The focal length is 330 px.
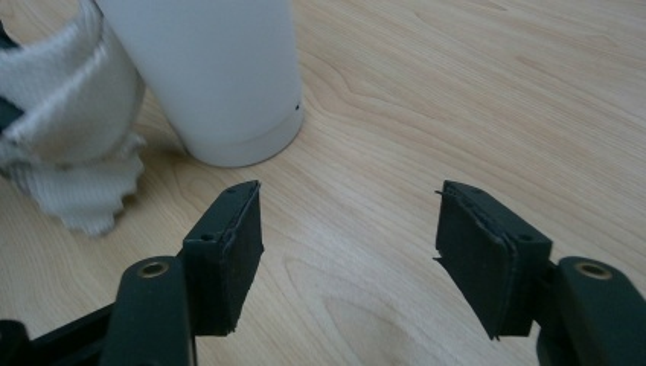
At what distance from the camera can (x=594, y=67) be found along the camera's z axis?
23.3 centimetres

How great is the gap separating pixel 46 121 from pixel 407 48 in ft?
0.757

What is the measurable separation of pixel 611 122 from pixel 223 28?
0.767 feet

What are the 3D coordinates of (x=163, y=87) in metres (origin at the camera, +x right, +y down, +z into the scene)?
(-0.075, -0.045, 0.155)

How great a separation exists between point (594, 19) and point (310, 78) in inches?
9.22

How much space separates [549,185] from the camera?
184 mm

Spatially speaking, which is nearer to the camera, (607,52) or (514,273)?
(514,273)

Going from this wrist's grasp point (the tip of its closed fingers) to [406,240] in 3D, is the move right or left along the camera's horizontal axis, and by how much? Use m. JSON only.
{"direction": "right", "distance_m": 0.034}

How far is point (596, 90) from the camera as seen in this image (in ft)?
0.723

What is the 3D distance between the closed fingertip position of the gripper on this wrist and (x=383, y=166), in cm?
9.0

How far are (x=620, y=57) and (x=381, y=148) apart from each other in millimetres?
194

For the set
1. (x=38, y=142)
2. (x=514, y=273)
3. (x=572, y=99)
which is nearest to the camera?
(x=514, y=273)

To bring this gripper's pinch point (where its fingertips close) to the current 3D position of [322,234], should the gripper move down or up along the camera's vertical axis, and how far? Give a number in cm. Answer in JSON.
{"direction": "down", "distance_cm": 2.1}

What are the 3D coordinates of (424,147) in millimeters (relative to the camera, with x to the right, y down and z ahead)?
(62, -22, 203)

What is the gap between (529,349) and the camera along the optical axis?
5.52 inches

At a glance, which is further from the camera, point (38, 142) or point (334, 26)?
point (334, 26)

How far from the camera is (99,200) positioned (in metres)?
0.171

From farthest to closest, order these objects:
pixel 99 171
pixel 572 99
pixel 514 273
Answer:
1. pixel 572 99
2. pixel 99 171
3. pixel 514 273

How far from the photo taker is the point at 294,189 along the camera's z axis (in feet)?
0.628

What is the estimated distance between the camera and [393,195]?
0.186 metres

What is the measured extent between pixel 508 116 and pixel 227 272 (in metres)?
0.209

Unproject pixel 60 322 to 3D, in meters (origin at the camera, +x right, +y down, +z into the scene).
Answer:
(-0.126, 0.067, 0.158)

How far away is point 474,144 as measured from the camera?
0.202 m

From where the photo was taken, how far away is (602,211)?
17.4 centimetres

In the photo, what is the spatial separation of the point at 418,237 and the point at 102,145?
163 millimetres

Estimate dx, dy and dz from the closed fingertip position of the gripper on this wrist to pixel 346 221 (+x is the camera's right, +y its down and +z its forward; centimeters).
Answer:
(0.4, 1.5, 6.6)

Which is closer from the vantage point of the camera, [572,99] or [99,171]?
[99,171]
